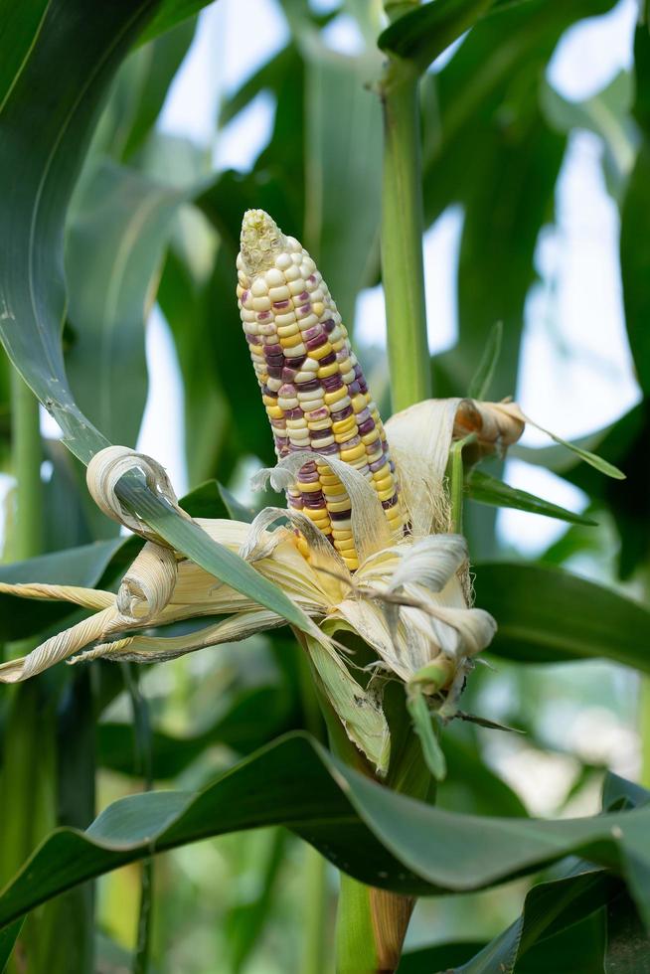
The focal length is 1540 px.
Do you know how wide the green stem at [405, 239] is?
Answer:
16 millimetres
